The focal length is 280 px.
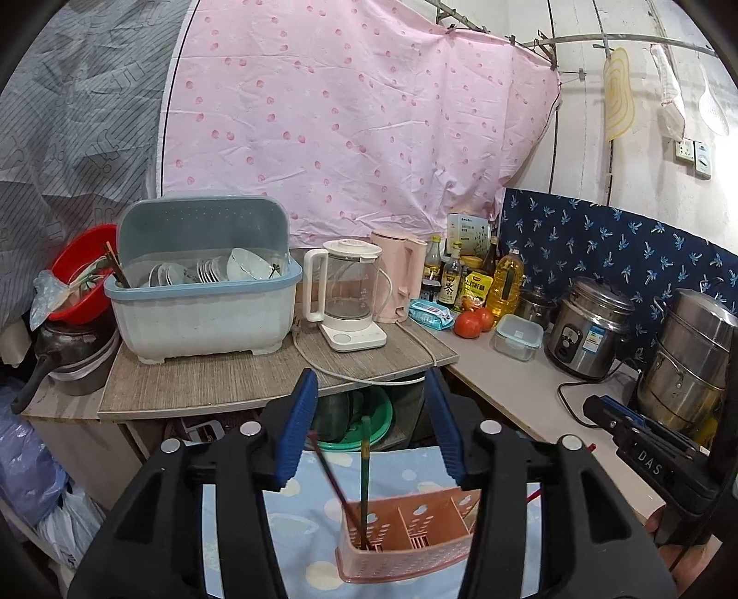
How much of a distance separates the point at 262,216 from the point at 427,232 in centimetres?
63.4

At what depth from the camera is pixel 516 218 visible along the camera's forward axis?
1.081 meters

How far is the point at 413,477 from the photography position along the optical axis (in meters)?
0.398

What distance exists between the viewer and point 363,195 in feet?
2.670

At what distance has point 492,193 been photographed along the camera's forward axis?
107.1cm

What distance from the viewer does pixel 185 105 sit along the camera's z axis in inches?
17.91

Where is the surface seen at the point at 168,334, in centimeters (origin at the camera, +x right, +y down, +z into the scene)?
(-37.1, 6.6, 42.6)

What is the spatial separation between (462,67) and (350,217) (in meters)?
0.757

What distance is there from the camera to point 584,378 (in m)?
0.633

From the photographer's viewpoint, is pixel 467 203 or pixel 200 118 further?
pixel 467 203

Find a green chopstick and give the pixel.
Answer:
(364, 479)

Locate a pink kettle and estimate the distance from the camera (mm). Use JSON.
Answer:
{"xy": [398, 276], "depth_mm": 738}

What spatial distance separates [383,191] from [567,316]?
26.34 inches

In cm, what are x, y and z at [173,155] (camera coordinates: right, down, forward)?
(-47.5, -35.0, 50.0)

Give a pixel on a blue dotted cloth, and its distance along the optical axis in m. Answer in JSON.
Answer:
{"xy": [300, 530], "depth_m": 0.282}

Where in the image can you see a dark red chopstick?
[330,474]

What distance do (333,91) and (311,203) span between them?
33.0 cm

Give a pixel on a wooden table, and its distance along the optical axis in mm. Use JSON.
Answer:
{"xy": [221, 382], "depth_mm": 459}

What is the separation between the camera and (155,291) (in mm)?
375

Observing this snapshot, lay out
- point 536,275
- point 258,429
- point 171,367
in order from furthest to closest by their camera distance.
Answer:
point 536,275
point 171,367
point 258,429

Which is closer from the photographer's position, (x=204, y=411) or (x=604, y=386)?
(x=204, y=411)

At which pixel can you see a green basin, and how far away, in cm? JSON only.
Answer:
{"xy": [364, 414], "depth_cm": 80.2}

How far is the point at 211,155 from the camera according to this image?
0.554 meters
